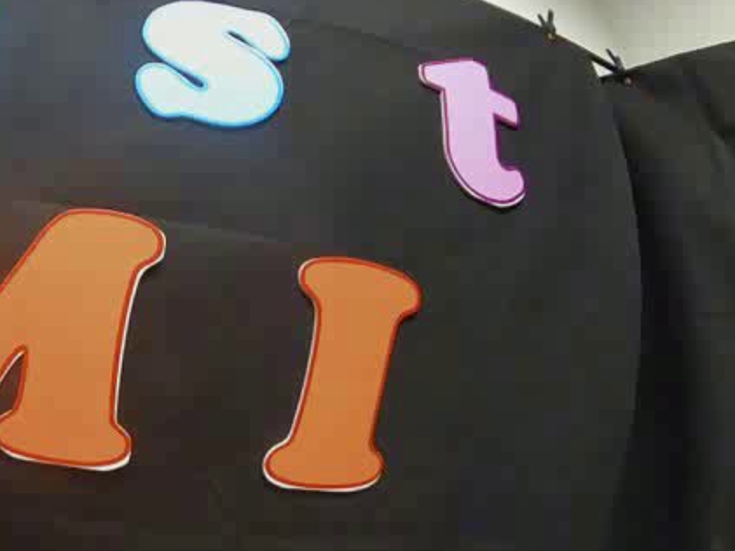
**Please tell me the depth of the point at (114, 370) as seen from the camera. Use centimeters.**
53.9 cm

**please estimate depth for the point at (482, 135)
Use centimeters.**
84.6 cm

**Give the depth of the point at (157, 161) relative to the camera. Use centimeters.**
60.1 cm

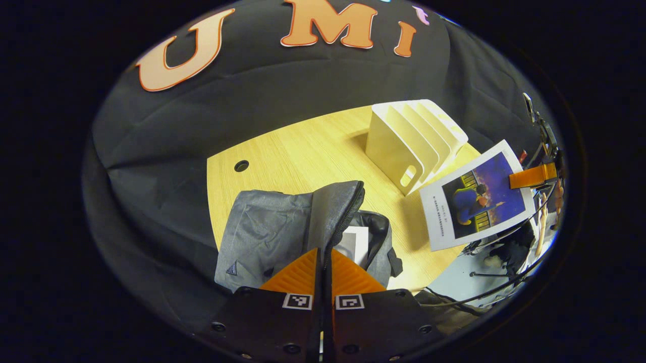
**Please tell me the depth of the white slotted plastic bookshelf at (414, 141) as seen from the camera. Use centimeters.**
41.2 cm

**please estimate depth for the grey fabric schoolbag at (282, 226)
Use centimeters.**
35.3 cm

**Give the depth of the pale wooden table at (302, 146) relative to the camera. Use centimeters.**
56.9 cm

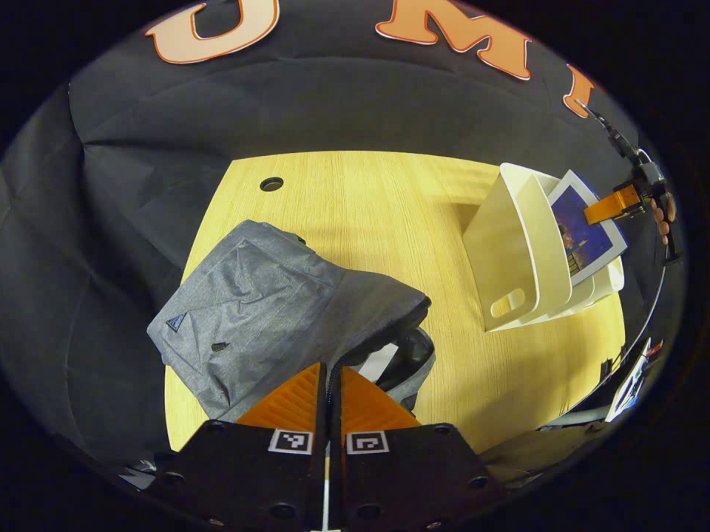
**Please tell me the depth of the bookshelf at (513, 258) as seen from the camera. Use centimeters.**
29.0 cm

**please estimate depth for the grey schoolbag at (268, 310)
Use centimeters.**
31.8 cm

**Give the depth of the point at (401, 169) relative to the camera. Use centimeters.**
55.5 cm

